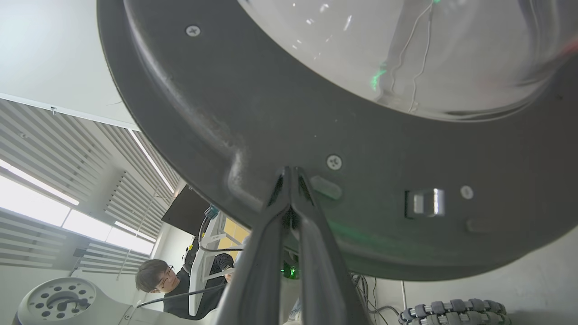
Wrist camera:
estimated 3D distance, the spot at (372, 153) to the spot at (349, 130) ... 2 centimetres
estimated 3D distance, the spot at (345, 123) to the spot at (221, 156) ... 9 centimetres
estimated 3D distance, the spot at (375, 132) to the spot at (234, 155) ... 10 centimetres
the spot at (345, 123) distance from lens ... 16 centimetres
